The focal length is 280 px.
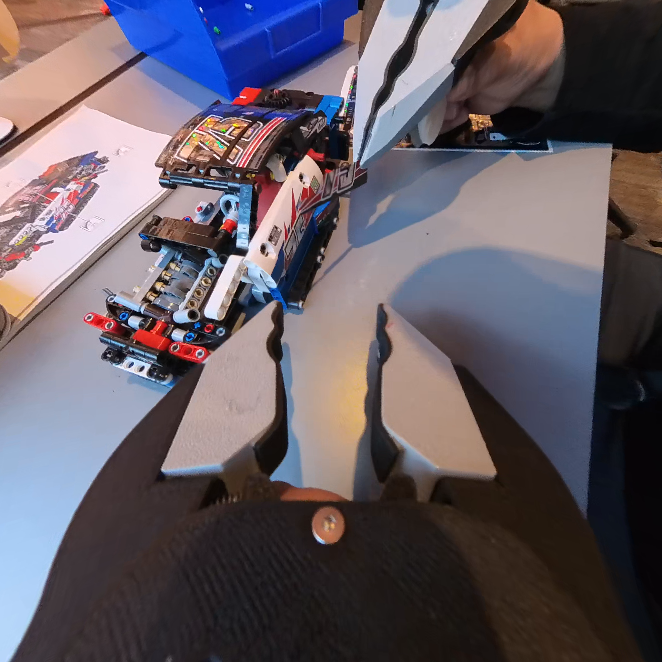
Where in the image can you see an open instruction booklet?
[71,197]

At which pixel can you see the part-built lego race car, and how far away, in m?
(250, 222), 0.156 m

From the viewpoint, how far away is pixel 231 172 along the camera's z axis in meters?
0.158

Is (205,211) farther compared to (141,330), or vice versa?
(205,211)

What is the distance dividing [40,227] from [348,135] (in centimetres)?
28.1

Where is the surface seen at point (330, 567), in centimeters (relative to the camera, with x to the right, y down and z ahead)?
(0.0, 3.8, 4.5)

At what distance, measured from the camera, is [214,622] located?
4.0 centimetres

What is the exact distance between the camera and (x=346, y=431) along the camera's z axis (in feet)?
0.512

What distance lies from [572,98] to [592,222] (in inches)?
4.07

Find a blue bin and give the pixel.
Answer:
[232,36]

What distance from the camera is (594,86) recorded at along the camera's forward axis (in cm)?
21.5

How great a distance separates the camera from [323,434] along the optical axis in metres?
0.156

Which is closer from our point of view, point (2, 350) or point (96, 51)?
point (2, 350)

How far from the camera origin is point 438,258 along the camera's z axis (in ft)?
0.670

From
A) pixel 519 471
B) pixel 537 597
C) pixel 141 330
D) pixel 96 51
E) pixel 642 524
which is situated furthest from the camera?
pixel 96 51

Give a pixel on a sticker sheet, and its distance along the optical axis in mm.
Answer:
(483, 139), 257 mm

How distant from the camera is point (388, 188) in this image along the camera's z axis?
9.47 inches

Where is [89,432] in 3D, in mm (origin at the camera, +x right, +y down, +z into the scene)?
(-144, 61, 166)

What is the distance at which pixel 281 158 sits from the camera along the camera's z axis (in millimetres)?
186

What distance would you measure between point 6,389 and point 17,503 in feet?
0.248

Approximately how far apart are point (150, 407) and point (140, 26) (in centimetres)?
48.1
